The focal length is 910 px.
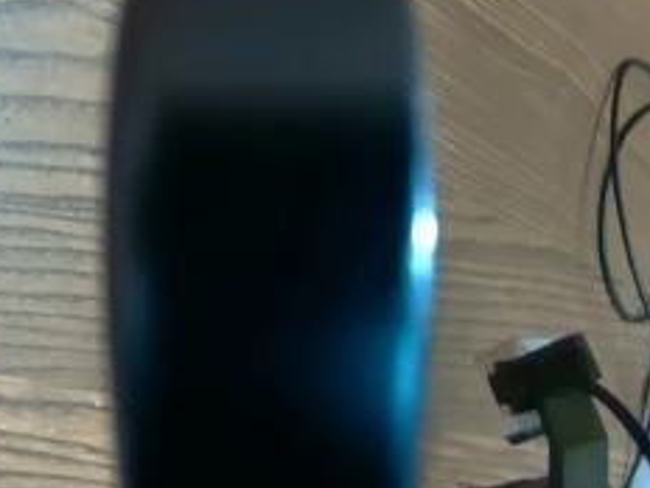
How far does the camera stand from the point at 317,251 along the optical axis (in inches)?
1.96

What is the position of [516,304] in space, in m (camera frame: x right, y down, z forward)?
(0.111, 0.034, 0.544)

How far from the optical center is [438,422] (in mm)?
493

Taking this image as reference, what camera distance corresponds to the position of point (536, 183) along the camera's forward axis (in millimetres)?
544

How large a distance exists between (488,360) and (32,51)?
0.337 m

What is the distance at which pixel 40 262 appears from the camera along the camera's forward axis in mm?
291

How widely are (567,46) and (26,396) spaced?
1.296ft

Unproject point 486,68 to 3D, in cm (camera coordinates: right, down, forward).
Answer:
(8.5, -9.4, 48.5)

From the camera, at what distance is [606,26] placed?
593 millimetres

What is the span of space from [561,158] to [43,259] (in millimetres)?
367

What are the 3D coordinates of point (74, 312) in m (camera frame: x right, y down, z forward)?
(-0.084, 0.023, 0.304)

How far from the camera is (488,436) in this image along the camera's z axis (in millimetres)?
539

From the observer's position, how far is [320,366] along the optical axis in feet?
0.172

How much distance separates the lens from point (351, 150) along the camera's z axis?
0.049 metres

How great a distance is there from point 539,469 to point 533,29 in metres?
0.275

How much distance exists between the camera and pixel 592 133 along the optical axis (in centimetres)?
59.8

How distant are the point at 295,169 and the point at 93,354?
278 millimetres
